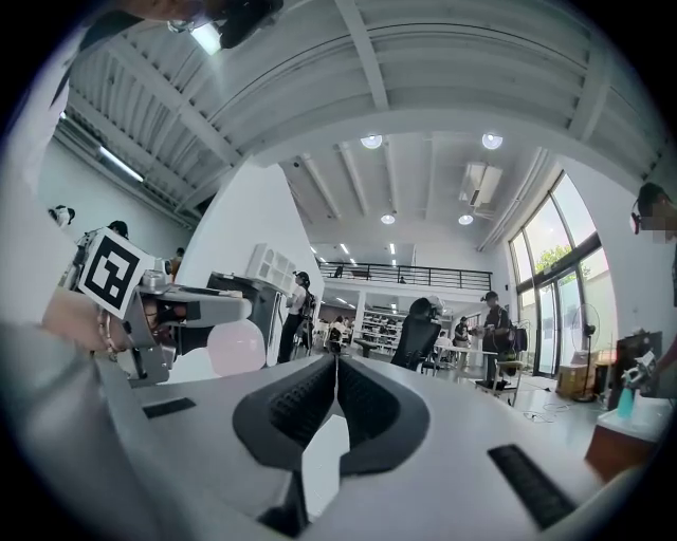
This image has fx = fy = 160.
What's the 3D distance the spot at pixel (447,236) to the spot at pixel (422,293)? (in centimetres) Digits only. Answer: 287
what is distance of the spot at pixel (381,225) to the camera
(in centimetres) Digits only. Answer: 699
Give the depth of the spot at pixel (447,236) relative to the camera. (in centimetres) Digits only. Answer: 602
